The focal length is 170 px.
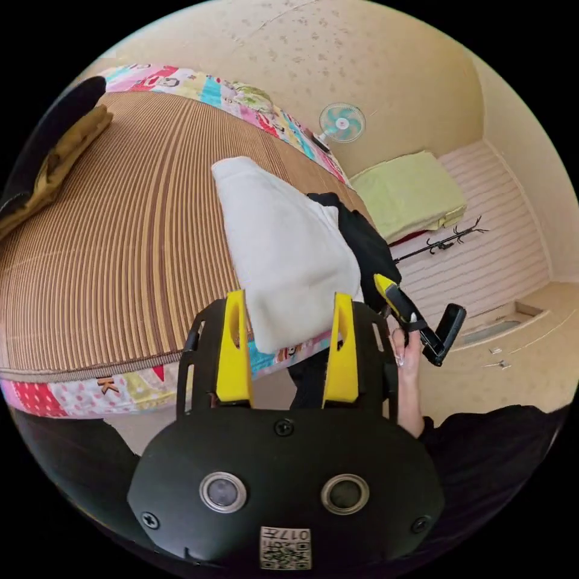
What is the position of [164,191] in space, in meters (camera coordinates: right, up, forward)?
(-0.205, 0.168, 0.197)

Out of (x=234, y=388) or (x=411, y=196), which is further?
(x=411, y=196)

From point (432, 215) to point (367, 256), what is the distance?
196.1 cm

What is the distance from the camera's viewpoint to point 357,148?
1411mm

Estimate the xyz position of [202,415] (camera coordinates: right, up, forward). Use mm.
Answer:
(-32, -42, 47)

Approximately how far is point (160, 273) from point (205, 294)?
0.064 meters

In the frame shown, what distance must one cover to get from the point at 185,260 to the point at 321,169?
0.980 metres

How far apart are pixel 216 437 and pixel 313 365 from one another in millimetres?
425

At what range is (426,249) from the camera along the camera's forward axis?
1734 millimetres

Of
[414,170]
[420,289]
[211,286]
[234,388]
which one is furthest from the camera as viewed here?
[420,289]

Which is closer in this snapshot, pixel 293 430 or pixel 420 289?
pixel 293 430

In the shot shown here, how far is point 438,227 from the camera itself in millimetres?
1621

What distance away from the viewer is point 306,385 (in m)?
0.413

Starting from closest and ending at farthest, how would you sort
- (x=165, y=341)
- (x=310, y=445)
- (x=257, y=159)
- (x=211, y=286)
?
(x=310, y=445) < (x=165, y=341) < (x=211, y=286) < (x=257, y=159)

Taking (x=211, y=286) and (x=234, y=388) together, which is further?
(x=211, y=286)

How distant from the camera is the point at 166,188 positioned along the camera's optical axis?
200 millimetres

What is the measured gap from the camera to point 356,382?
66 millimetres

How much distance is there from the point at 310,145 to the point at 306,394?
1402 mm

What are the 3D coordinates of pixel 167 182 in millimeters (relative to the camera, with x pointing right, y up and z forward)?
(-211, 192, 204)

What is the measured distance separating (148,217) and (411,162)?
8.814 feet

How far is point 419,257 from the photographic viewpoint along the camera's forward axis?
1965mm

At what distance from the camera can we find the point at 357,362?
74 millimetres

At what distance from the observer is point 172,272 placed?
182 mm
